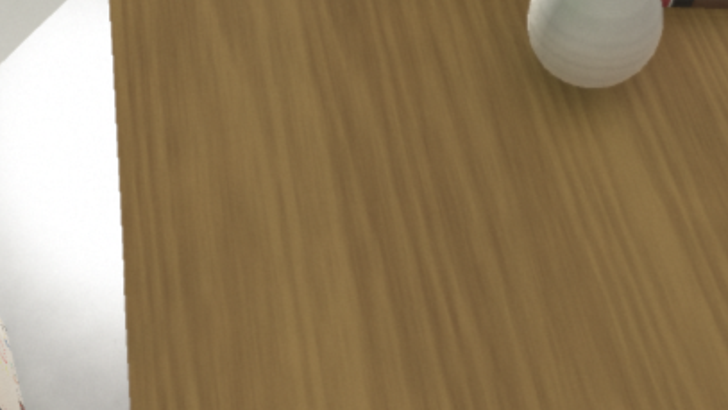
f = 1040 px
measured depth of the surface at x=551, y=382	26.7 centimeters
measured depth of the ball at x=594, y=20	28.9 centimeters
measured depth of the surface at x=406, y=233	29.2 centimeters
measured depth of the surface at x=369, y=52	32.8 centimeters
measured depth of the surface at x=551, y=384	26.7 centimeters
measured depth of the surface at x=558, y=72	30.5 centimeters
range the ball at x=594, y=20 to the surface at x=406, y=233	7.9 centimeters
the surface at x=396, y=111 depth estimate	31.5 centimeters
